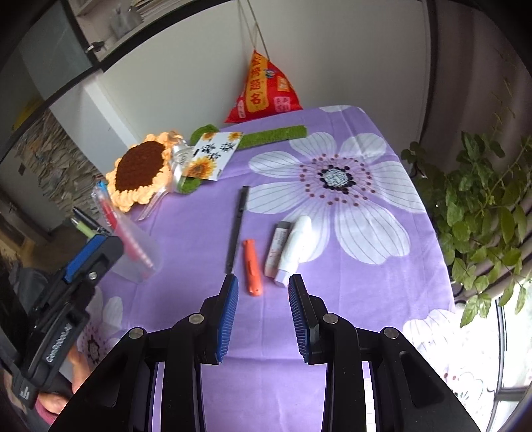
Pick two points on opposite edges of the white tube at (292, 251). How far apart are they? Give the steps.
Real size ≈ 7.8 cm
Opposite edges: (278, 285), (308, 216)
Apparent size = √((308 - 278)² + (285 - 216)²) = 75 px
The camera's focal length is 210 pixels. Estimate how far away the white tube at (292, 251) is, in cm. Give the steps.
Depth = focal length · real size / apparent size = 210 · 7.8 / 75 = 21.8 cm
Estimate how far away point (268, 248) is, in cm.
23.4
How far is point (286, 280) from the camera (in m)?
0.19
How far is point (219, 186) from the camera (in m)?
0.31
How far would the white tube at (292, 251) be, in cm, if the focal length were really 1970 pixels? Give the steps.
Depth = focal length · real size / apparent size = 1970 · 7.8 / 75 = 204.9 cm
